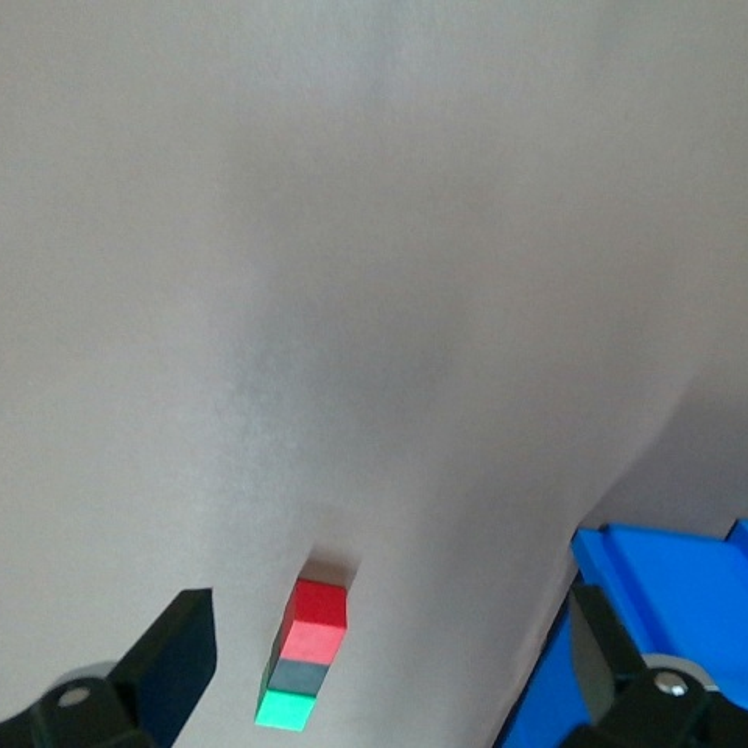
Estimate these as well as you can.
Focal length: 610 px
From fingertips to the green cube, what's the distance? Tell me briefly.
Approximately 0.310 meters.

